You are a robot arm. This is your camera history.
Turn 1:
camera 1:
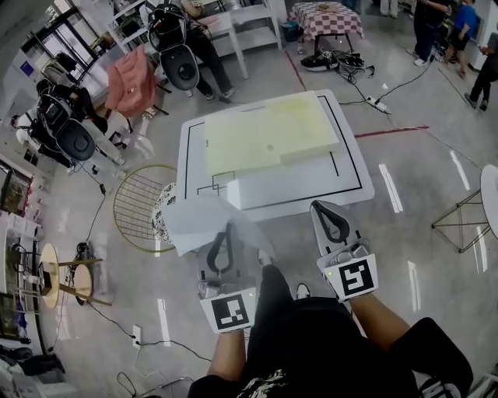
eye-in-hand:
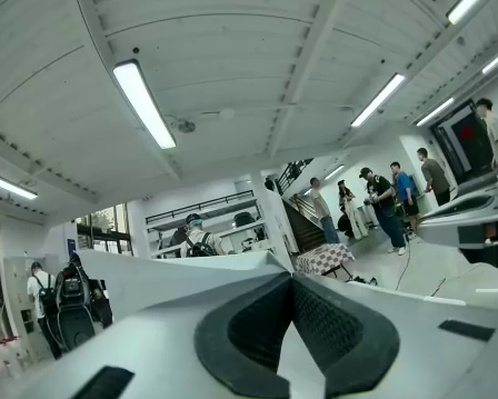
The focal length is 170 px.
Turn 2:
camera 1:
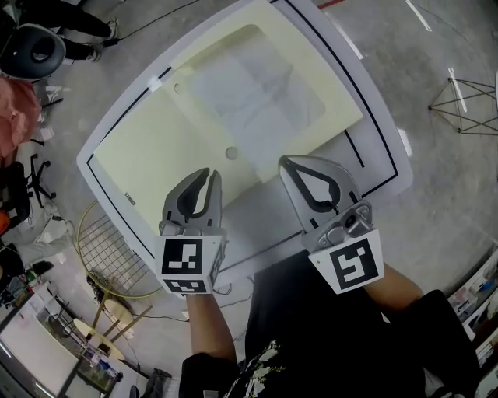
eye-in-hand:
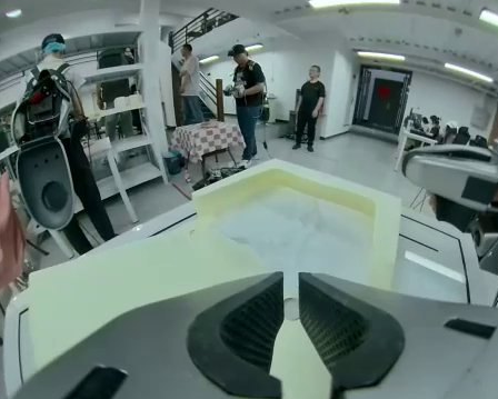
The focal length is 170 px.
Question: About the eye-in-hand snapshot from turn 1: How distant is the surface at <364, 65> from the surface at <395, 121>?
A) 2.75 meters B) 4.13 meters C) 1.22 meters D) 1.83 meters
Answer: A

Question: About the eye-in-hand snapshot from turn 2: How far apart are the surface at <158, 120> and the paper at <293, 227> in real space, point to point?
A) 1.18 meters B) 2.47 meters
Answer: B

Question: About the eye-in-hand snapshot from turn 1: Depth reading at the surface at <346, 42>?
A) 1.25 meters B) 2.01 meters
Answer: A

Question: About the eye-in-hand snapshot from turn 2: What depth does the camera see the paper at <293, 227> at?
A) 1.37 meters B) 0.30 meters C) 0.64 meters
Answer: B

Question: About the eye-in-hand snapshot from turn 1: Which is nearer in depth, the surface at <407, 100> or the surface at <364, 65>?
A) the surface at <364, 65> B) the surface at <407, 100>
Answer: A

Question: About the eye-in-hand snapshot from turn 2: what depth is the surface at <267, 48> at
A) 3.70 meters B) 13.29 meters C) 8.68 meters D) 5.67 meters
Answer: A

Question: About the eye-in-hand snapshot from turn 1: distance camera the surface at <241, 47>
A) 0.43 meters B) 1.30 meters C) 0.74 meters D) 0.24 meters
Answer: B

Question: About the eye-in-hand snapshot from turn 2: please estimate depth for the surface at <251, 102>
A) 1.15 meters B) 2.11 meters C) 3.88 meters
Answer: B

